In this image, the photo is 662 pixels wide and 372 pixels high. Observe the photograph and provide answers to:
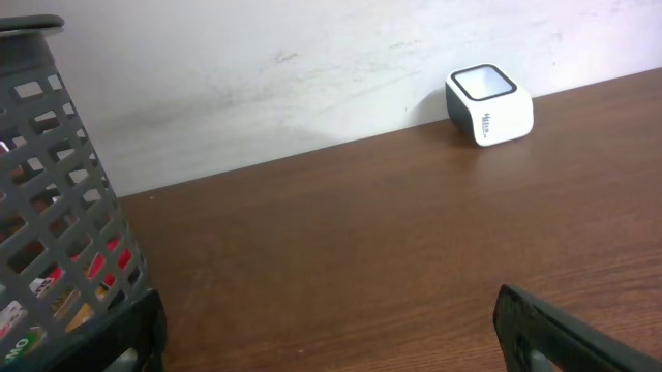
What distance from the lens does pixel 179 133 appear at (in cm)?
61.3

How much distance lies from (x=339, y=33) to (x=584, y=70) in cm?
43.8

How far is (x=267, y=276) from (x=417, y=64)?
42.5 cm

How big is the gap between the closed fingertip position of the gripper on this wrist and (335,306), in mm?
232

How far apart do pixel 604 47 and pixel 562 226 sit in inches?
17.03

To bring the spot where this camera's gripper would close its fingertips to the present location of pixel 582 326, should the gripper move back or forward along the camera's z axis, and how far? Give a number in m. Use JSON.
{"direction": "back", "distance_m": 0.024}

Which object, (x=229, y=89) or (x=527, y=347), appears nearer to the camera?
(x=527, y=347)

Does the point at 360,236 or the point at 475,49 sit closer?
the point at 360,236

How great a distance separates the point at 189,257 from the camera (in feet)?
1.422

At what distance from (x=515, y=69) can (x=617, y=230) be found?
1.204 ft

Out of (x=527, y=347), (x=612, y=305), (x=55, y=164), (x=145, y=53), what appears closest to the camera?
(x=527, y=347)

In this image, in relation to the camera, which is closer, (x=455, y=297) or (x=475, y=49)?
(x=455, y=297)

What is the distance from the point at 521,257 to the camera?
31.1cm

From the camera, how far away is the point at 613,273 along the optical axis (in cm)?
27.6

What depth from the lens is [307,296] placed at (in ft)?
1.095

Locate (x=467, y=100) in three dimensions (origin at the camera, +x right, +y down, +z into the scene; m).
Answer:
(0.197, -0.127, 0.488)

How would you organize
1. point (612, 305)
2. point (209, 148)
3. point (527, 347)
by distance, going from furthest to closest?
1. point (209, 148)
2. point (612, 305)
3. point (527, 347)

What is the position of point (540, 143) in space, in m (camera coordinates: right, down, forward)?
(0.296, -0.063, 0.474)

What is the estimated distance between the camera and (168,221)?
53.3 cm

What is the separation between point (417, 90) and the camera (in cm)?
59.1

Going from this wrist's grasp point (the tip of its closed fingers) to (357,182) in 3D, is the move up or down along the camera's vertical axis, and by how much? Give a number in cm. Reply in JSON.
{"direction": "up", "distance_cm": 4.1}

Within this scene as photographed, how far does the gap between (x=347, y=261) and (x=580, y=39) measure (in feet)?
1.822

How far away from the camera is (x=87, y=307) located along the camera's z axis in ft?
0.997

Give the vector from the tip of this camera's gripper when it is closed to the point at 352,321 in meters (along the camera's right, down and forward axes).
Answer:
(0.019, 0.085, 0.201)

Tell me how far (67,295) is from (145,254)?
17.5 centimetres

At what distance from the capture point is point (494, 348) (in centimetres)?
24.6

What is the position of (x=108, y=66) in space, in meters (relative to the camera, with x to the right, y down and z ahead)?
(-0.371, -0.200, 0.551)
